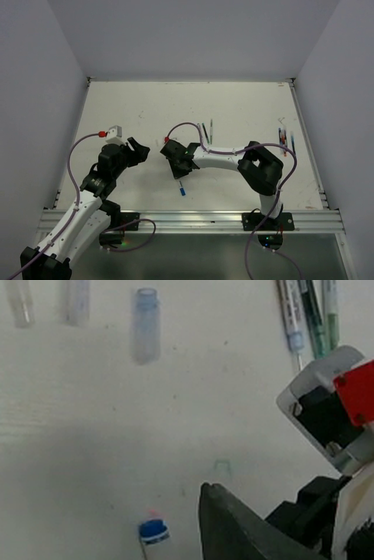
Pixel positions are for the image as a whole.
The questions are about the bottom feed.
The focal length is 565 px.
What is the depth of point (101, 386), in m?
0.313
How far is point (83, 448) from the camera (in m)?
0.300
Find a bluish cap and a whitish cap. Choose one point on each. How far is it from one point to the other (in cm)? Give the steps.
Bluish cap: pixel (146, 323), depth: about 33.5 cm
Whitish cap: pixel (77, 288), depth: about 31.3 cm
Offset across the image: about 4.3 cm
Depth offset = 33.5 - 31.3 = 2.2 cm
Distance = sqrt(offset across the image^2 + depth offset^2) = sqrt(4.3^2 + 2.2^2) = 4.8 cm
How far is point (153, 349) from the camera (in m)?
0.335
